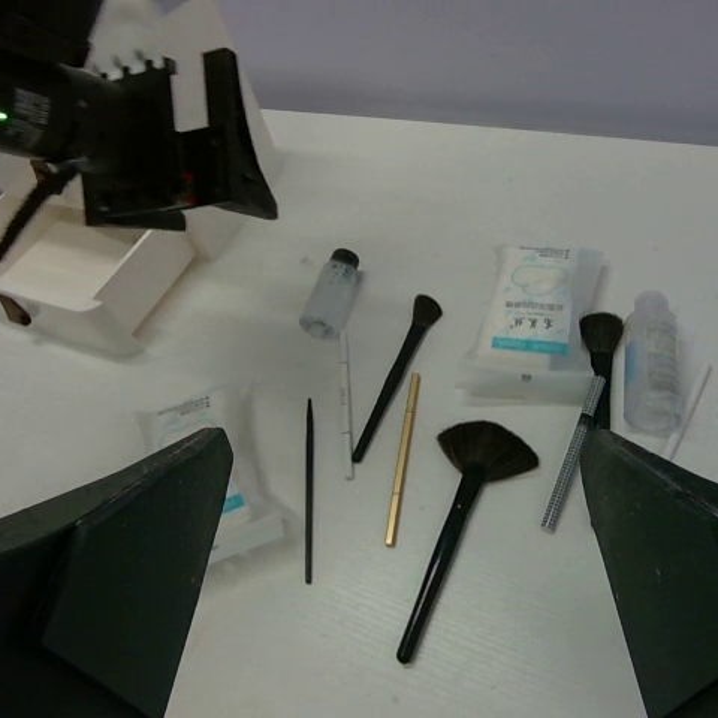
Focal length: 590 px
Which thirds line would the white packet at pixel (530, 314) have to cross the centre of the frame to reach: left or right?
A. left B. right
A
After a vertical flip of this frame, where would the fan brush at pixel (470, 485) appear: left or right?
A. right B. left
A
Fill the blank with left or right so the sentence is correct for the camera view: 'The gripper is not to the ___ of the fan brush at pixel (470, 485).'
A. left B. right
B
